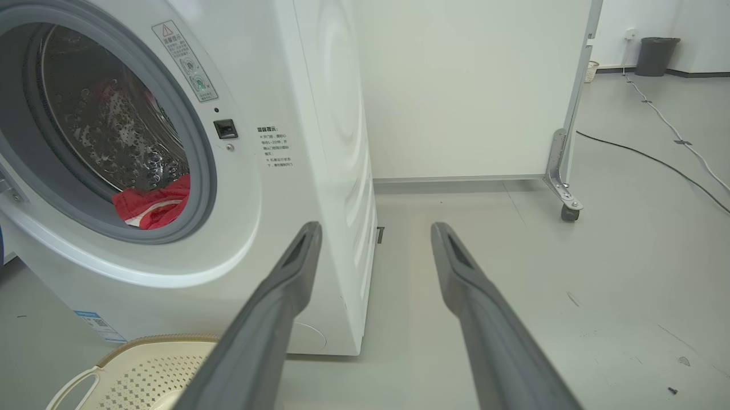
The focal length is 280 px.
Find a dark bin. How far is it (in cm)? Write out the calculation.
Position in the image: (657, 46)
Opposite edges: (639, 53), (670, 59)
Size in the image = sqrt((670 - 639)^2 + (59 - 53)^2) = 32 px
Real size ≈ 22.5 cm
Depth = focal length * real size / size in the image = 280 * 22.5 / 32 = 196.9 cm
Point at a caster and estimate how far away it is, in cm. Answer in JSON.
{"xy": [568, 214], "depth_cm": 82.2}
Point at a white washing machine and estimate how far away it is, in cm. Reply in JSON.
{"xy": [161, 90], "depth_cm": 29.4}
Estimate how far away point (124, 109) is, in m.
0.597
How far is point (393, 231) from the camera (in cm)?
89.5
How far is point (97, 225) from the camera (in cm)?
43.0
